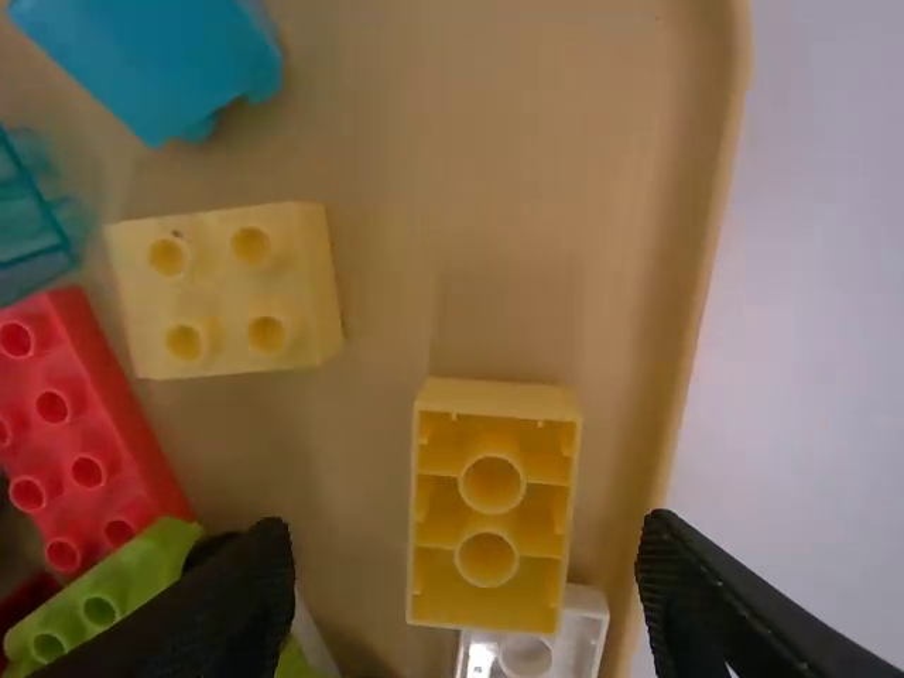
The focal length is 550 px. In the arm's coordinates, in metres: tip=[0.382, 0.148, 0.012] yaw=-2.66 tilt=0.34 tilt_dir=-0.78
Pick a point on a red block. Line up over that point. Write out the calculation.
Red block: pixel (89, 472)
Where the gripper would land: (474, 510)
Offset right in the picture ≈ -0.088 m
Offset up in the picture ≈ 0.002 m
Picture right, in the arm's axes = (cos(yaw), sin(yaw)) = (cos(-2.66), sin(-2.66)) = (-0.886, -0.463)
Picture up, in the arm's axes = (-sin(yaw), cos(yaw)) = (0.463, -0.886)
Move = offset right × picture right + offset up × picture up = -0.088 × (-0.886, -0.463) + 0.002 × (0.463, -0.886) = (0.079, 0.039) m
Target = tip + move = (0.382, 0.148) + (0.079, 0.039) = (0.461, 0.187) m
Distance to move = √(0.079² + 0.039²) = 0.088 m
Lined up already (within 0.02 m)? 0.088 ≥ 0.02, so no
